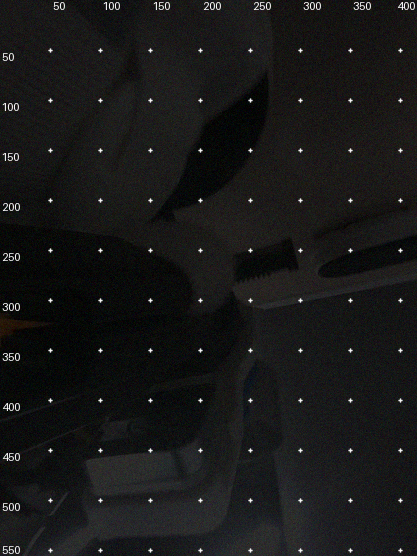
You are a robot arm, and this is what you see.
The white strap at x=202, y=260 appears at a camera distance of 8.9 cm.
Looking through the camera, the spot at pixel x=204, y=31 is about 7.1 cm away.
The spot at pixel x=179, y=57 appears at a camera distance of 7.3 cm.
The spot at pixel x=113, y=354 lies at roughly 6.0 cm from the camera.
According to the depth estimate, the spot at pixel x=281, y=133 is 14.9 cm from the camera.
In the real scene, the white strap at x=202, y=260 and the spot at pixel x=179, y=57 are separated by 4.6 cm, point to point.
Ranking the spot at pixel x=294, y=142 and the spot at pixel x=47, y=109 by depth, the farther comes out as the spot at pixel x=294, y=142.
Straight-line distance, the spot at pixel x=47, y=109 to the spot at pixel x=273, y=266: 9.8 cm.
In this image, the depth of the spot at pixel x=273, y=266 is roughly 13.9 cm.
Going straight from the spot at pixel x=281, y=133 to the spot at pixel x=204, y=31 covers 8.5 cm.
